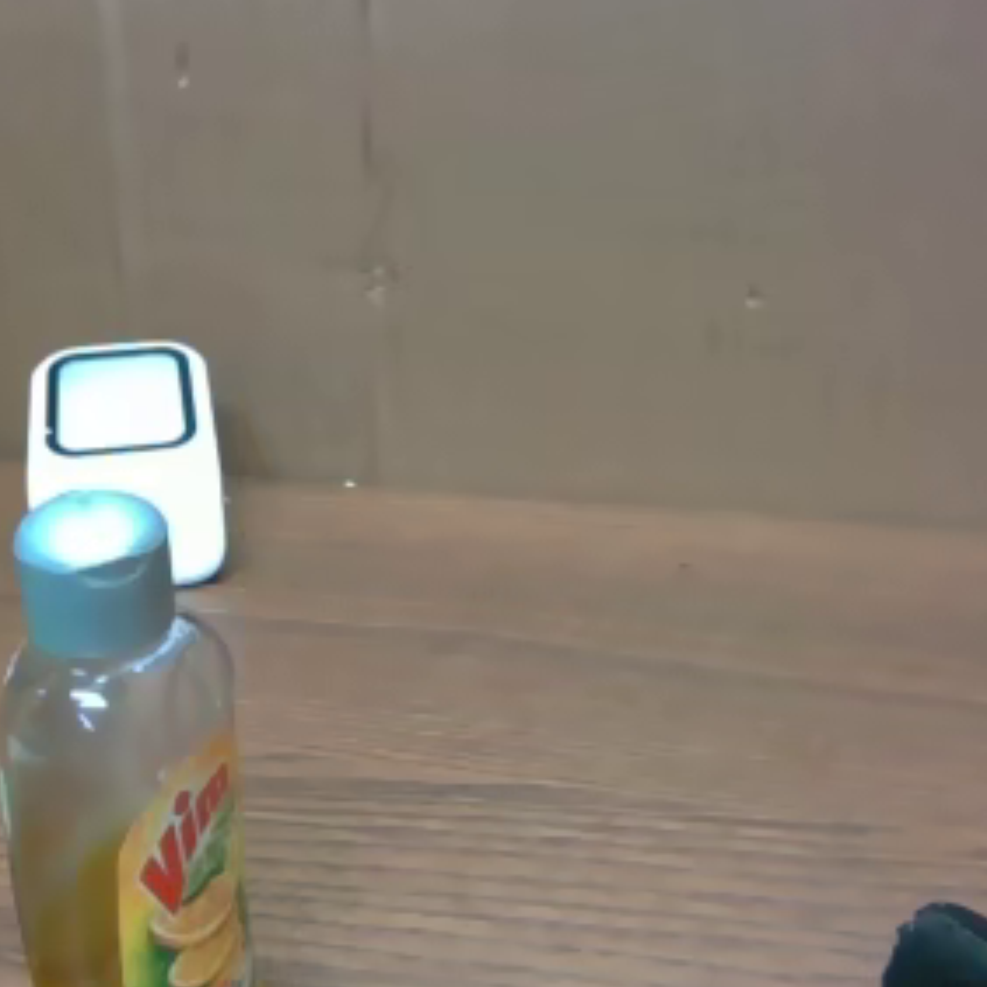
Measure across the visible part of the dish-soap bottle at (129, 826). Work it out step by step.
Physical size ~ 5.1 cm
Edges: (7, 839), (240, 816)
Size in pixels = sqrt((240 - 7)**2 + (839 - 816)**2) = 234 px
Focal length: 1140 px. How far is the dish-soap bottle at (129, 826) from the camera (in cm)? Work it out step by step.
Depth = focal length * physical size / size in pixels = 1140 * 5.1 / 234 = 24.8 cm
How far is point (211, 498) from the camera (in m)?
0.538
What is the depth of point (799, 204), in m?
0.538
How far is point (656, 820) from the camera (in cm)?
38.7
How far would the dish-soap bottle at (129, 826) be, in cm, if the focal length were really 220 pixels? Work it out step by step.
Depth = focal length * physical size / size in pixels = 220 * 5.1 / 234 = 4.8 cm
